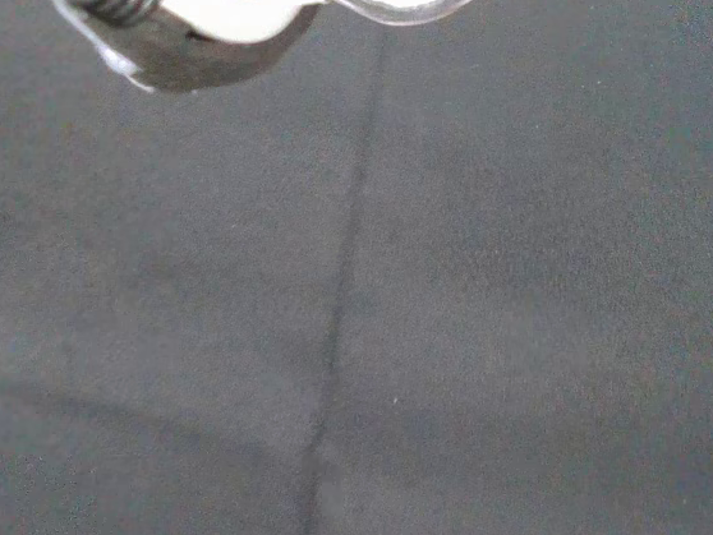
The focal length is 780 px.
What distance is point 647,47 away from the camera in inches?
17.00

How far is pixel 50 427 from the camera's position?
0.814 ft

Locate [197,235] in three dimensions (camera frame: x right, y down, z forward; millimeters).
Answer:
(-61, -12, 299)

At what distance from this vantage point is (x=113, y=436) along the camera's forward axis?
9.89 inches

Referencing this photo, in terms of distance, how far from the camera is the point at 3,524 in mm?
230

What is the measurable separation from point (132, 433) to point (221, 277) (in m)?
0.067

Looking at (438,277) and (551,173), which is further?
(551,173)

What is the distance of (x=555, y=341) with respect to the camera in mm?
314

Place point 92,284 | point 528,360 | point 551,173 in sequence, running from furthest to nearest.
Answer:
point 551,173 → point 528,360 → point 92,284

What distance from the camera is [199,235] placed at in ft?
0.982

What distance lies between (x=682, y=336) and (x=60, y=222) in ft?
0.830

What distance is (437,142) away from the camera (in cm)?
35.6

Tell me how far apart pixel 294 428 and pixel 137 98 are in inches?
6.15

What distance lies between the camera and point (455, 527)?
26.3 centimetres

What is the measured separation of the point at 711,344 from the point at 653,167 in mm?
95

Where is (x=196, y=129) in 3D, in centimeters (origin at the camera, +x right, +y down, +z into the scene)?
(-6.7, -5.8, 32.6)

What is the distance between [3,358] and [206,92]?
0.470 ft

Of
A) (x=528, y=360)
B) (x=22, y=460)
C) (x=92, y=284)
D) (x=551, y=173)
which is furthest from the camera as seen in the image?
(x=551, y=173)

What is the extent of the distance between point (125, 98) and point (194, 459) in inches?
6.19

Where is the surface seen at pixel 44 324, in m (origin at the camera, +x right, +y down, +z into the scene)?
(-0.106, 0.020, 0.265)

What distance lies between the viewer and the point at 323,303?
11.68 inches

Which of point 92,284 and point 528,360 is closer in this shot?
point 92,284

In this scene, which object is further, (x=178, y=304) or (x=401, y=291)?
(x=401, y=291)
